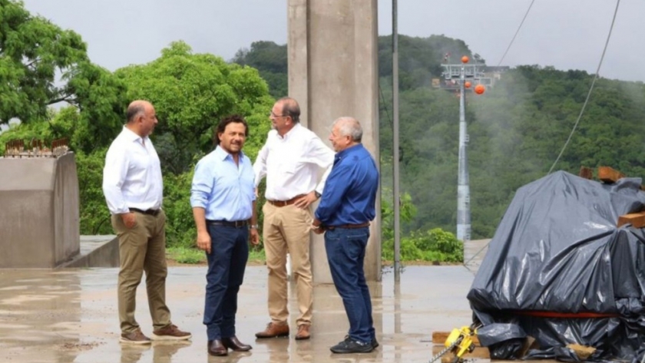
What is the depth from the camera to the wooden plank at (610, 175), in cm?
1390.2
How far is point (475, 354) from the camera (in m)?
12.49
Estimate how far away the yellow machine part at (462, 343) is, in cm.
1222.6
